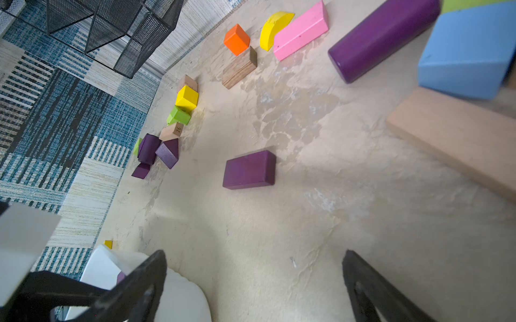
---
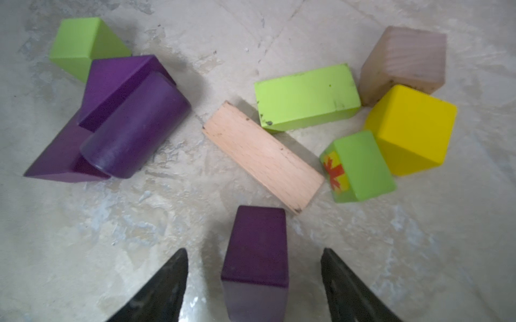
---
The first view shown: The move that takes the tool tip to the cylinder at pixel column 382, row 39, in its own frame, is 8.5 cm right, 10.1 cm up and 8.1 cm forward.
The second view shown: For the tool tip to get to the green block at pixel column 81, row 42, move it 11.3 cm left, 9.9 cm up and 7.2 cm forward.
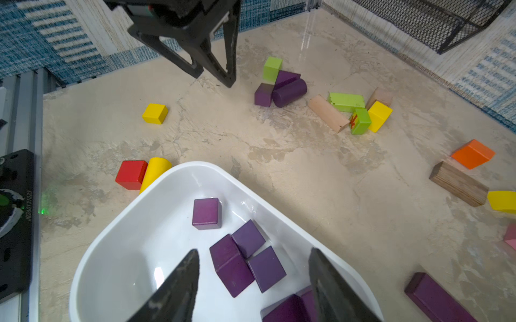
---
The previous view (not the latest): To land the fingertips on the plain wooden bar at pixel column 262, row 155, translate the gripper 0.4 cm right, 4.3 cm up and 3.2 cm forward.
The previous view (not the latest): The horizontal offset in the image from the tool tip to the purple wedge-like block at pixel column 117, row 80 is 8.2 cm left.
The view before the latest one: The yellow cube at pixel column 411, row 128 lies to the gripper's right.
